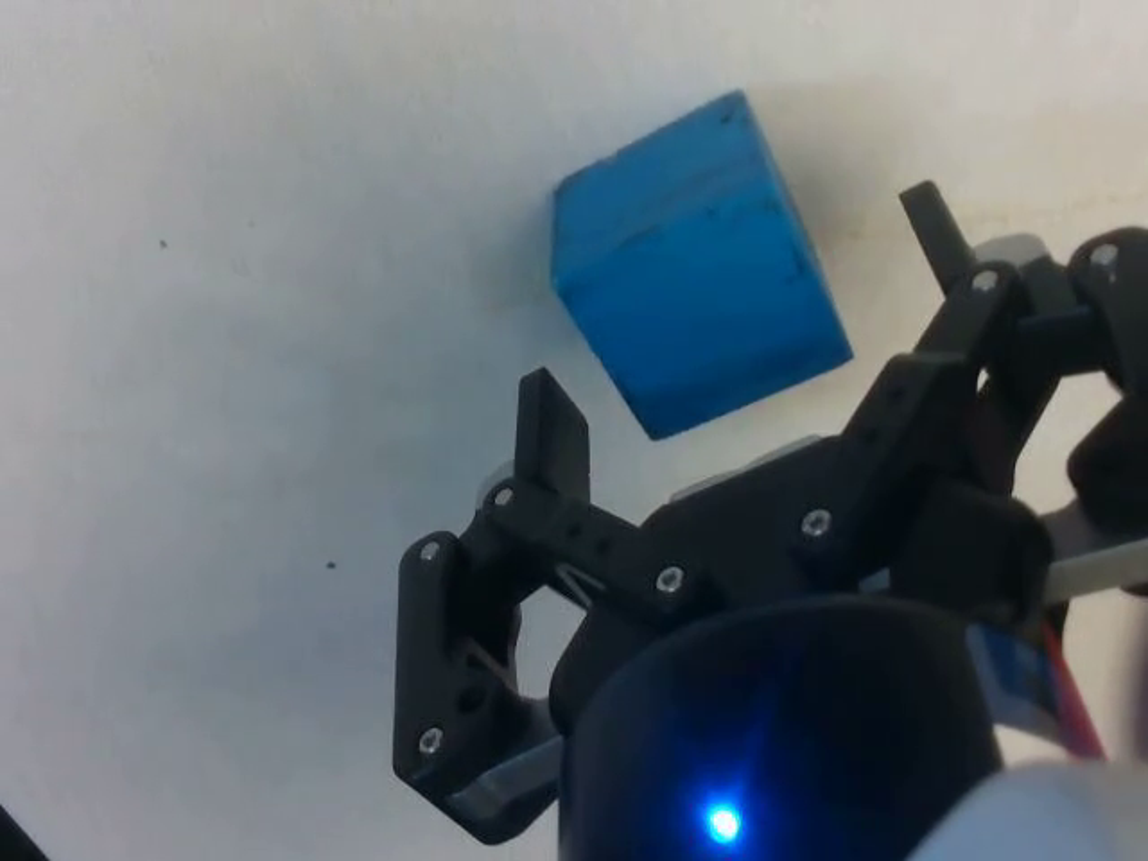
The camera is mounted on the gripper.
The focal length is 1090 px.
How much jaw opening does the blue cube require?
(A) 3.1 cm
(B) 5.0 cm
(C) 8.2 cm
(B)
